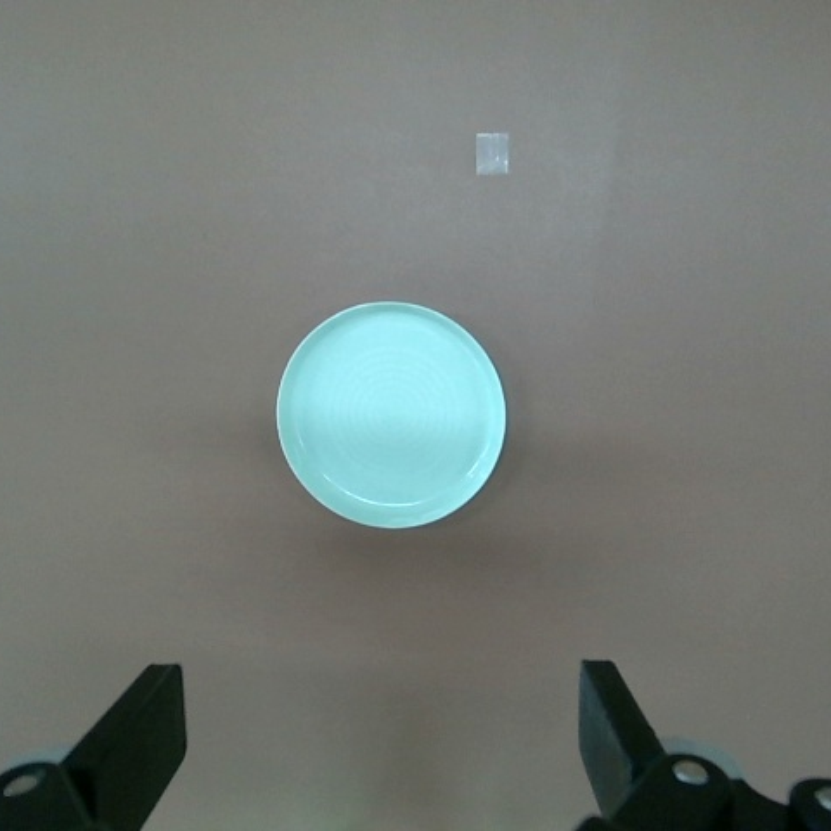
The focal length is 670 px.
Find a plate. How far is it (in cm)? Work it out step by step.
Pixel: (390, 399)
Edges: (277, 414), (504, 414)
Size in pixels = 504 − 277 = 227 px
Real size ≈ 18.3 cm
Distance from the camera = focal length × real size / size in pixels = 670 × 18.3 / 227 = 54.0 cm
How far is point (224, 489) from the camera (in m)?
0.575
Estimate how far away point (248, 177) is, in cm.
52.2
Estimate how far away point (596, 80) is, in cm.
49.2
